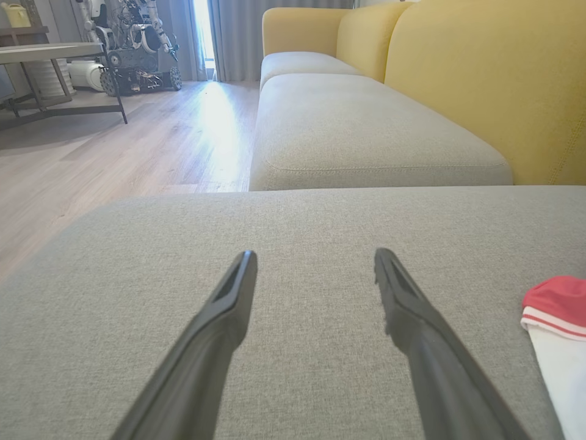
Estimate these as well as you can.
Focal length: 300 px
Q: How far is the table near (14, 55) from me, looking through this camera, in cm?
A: 153.8cm.
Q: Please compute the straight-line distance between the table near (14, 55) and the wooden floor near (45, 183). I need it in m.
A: 0.784m.
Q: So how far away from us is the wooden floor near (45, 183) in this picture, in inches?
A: 51.7in.
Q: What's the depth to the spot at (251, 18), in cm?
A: 320.5cm.
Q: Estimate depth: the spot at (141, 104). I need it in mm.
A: 2497mm.
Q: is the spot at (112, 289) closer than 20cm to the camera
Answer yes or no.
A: No.
